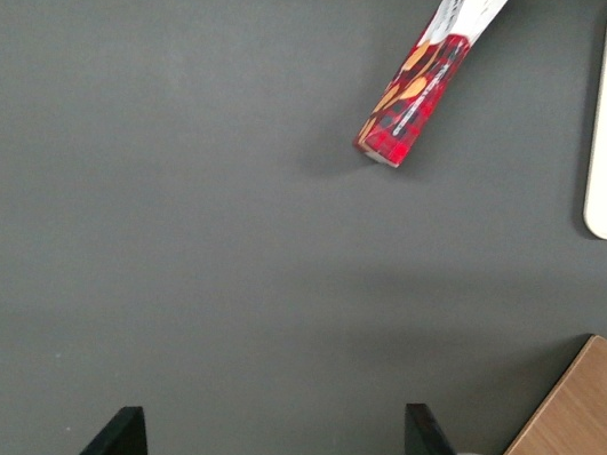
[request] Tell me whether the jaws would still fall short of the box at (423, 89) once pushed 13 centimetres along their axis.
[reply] yep
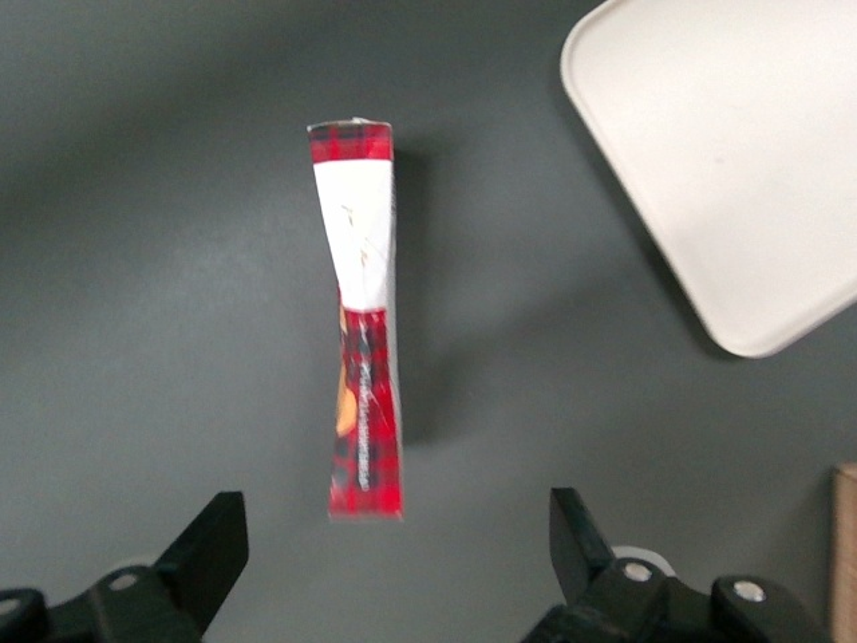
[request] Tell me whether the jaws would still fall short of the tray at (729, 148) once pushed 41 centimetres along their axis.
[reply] nope
